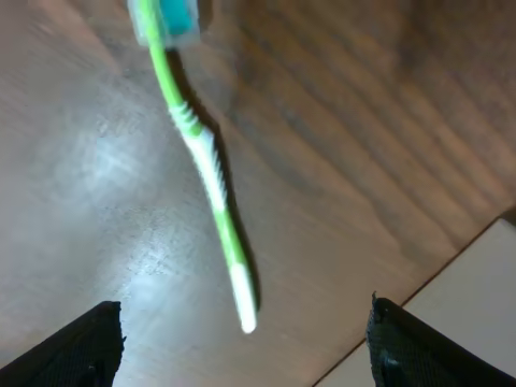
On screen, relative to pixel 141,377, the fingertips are higher.
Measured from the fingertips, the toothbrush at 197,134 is 3.2 inches away.
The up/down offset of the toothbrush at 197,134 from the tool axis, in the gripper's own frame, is 1.1 inches up.
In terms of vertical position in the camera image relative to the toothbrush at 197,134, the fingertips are further down.
